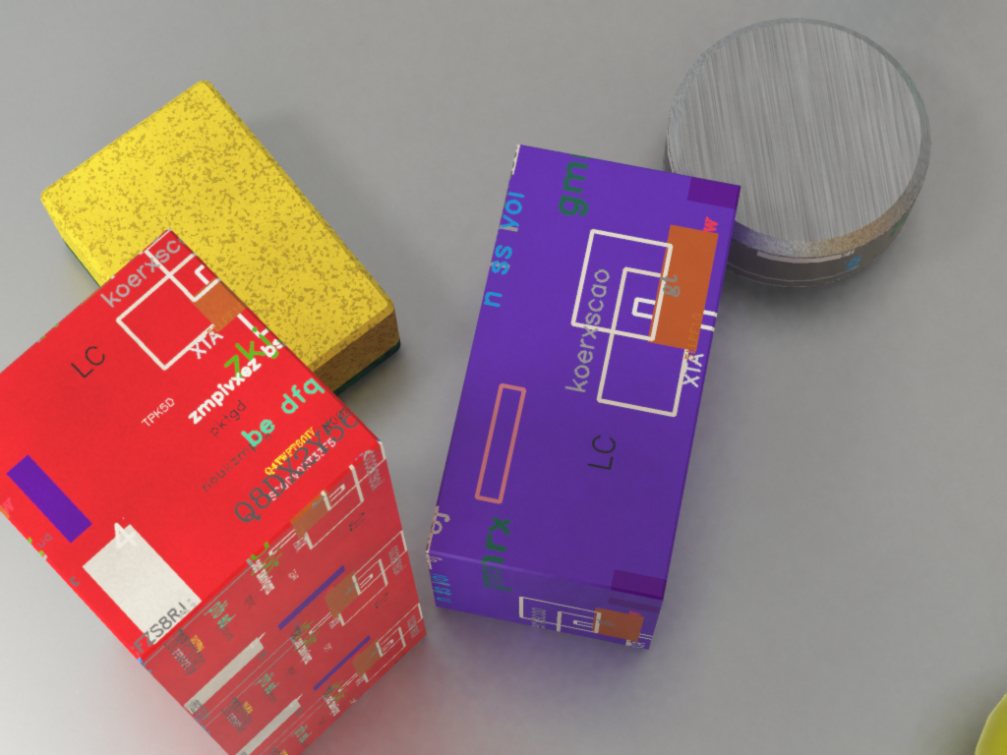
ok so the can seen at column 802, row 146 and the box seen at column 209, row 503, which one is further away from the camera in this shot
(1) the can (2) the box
1
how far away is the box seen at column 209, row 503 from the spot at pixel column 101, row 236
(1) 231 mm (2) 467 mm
1
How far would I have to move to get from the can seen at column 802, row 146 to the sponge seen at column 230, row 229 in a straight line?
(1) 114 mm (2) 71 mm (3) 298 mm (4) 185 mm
4
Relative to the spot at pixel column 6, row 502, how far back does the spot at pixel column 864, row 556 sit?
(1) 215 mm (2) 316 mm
1
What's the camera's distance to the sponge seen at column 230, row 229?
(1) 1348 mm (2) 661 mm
2
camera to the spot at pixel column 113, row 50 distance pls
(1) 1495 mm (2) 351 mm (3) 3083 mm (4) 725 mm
4
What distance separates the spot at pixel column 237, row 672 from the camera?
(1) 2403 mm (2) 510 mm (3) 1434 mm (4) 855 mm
2
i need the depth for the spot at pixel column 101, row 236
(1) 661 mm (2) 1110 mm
1
